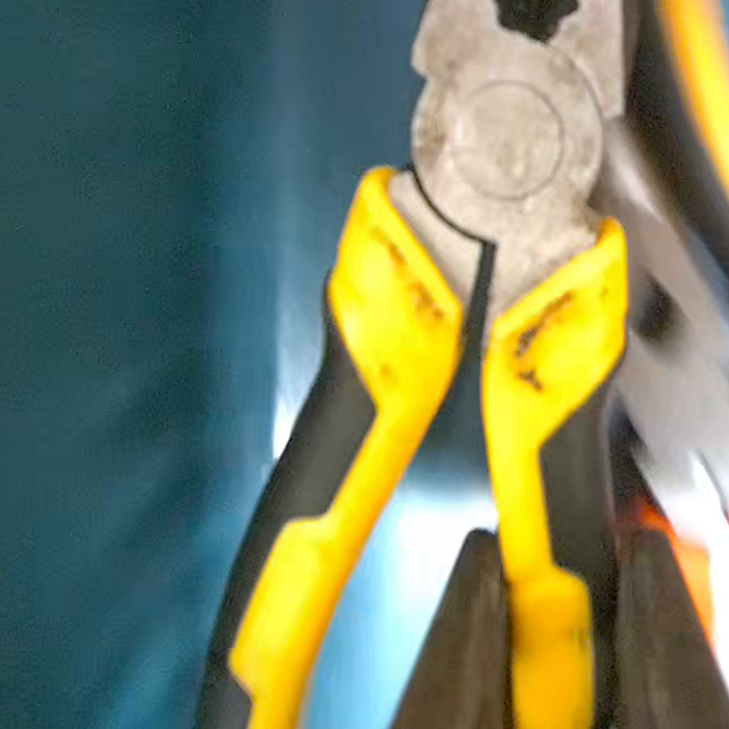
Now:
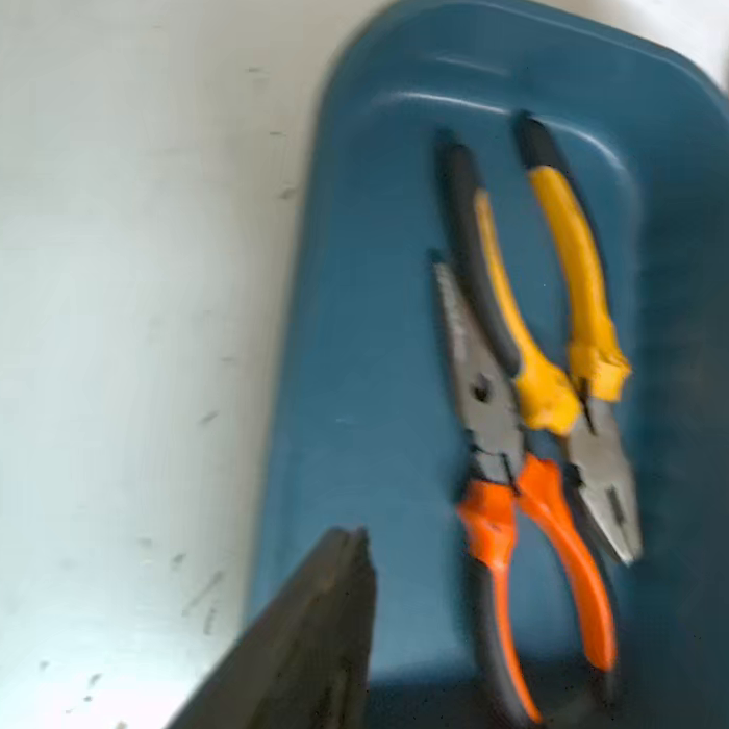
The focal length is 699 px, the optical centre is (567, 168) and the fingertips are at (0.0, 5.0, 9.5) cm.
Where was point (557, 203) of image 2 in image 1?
out of view
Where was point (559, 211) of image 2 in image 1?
out of view
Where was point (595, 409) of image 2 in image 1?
out of view
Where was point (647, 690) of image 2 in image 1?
out of view
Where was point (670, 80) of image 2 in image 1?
out of view
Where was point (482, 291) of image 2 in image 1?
[645, 54]
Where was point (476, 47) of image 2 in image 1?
out of view
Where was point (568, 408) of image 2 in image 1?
out of view
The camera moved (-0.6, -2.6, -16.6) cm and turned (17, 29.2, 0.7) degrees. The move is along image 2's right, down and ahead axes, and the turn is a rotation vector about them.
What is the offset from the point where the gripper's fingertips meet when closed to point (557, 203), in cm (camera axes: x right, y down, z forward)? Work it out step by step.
In image 1: out of view, so can't triangulate
Depth by eye: about 27.7 cm
Right of the camera = (x - centre x) * depth / focal length = (557 - 567) * 27.7 / 699 = -0.4 cm
Down from the camera = (y - centre y) * depth / focal length = (203 - 168) * 27.7 / 699 = 1.4 cm
From the fingertips = (right, down, depth) - fingertips = (-0.4, 1.4, 27.7) - (0.0, 5.0, 9.5) = (-0.4, -3.6, 18.2) cm
Would closing now pinch that exact spot? no
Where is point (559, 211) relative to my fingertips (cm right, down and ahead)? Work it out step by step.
In image 1: out of view, so can't triangulate
Depth by eye: about 27.7 cm
Right of the camera = (x - centre x) * depth / focal length = (559 - 567) * 27.7 / 699 = -0.3 cm
Down from the camera = (y - centre y) * depth / focal length = (211 - 168) * 27.7 / 699 = 1.7 cm
From the fingertips = (right, down, depth) - fingertips = (-0.3, 1.7, 27.7) - (0.0, 5.0, 9.5) = (-0.3, -3.3, 18.2) cm
Would closing now pinch that exact spot? no
